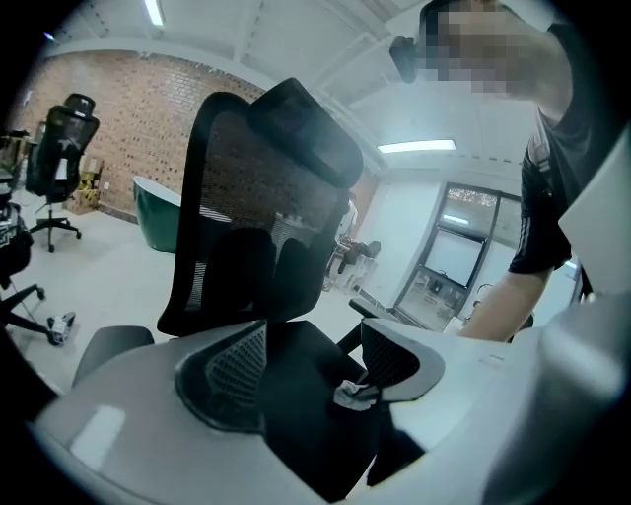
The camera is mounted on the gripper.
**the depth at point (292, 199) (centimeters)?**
I'd say 38.2 cm.

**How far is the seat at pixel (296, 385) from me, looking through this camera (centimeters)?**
I'd say 28.9 cm.

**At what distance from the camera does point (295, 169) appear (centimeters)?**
It's roughly 36.5 cm from the lens.

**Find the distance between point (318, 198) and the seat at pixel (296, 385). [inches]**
That's roughly 20.3 in.

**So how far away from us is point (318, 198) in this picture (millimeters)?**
Maybe 444 mm.

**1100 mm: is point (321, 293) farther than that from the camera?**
yes

